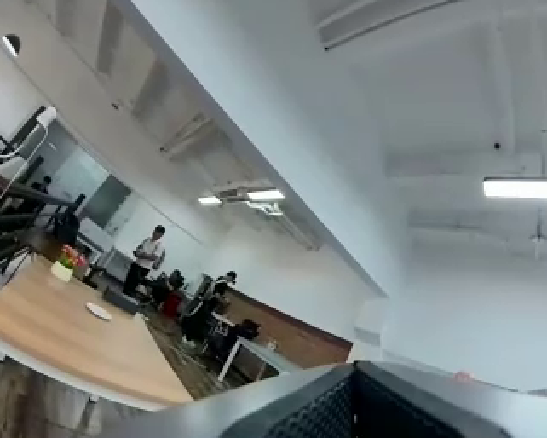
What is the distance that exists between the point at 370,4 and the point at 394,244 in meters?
2.65

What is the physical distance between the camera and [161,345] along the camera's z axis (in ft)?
12.85

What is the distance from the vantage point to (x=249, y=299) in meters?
5.50

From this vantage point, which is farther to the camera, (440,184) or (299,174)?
(440,184)

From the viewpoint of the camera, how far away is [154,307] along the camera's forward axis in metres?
6.11

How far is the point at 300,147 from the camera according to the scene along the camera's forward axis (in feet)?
6.89

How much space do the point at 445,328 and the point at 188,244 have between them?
262.17 inches

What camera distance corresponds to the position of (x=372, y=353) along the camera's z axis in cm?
284.6

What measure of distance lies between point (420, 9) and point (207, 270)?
7355 millimetres

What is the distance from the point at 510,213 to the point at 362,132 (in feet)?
6.40

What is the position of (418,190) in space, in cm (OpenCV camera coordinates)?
(174.3, -37.9, 279.7)

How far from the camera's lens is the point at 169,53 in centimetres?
150.1

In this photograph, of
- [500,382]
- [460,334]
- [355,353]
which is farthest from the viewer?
[355,353]

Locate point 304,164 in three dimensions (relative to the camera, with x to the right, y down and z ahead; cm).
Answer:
(24.4, -45.6, 212.8)

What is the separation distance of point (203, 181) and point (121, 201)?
284.1 cm

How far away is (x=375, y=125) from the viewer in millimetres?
2642

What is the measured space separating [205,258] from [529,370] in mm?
7608

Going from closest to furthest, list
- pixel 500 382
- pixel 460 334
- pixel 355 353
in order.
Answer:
1. pixel 500 382
2. pixel 460 334
3. pixel 355 353

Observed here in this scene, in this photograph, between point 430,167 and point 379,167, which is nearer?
point 430,167

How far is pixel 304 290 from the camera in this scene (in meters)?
4.52

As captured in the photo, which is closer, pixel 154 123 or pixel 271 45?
pixel 271 45

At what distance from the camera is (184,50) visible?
1515 mm

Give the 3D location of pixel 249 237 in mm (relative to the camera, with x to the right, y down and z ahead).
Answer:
(-623, 481, 6805)
